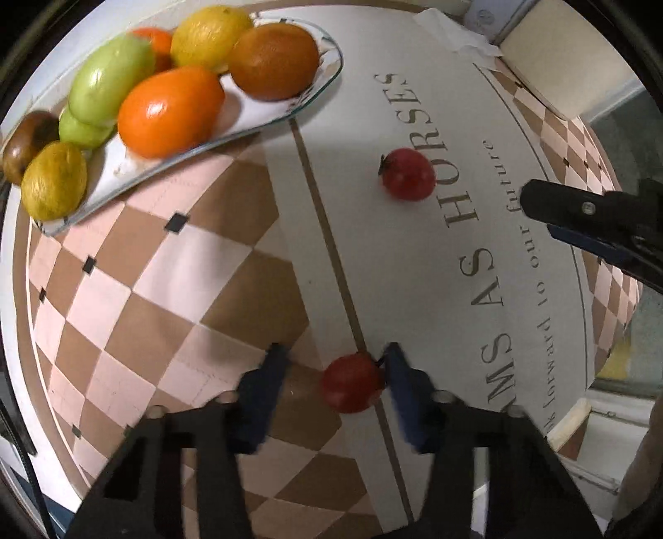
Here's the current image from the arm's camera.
distance camera to the point at (222, 261) (mm): 127
measured depth of the point at (290, 210) (mm): 134
closer to viewer the point at (293, 160) vs the small red fruit near (352, 383): small red fruit near (352, 383)
distant one of the point at (179, 88), the point at (323, 206): point at (323, 206)
